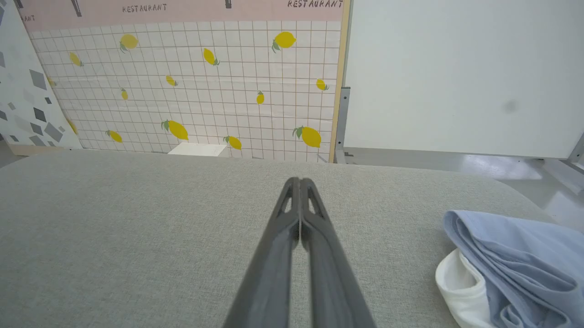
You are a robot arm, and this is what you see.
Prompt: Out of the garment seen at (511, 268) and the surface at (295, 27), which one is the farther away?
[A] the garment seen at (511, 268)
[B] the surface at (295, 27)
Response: [B]

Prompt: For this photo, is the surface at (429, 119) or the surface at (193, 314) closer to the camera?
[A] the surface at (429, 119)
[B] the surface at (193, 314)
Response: [B]

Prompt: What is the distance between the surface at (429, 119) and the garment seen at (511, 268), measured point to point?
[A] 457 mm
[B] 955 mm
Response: [B]

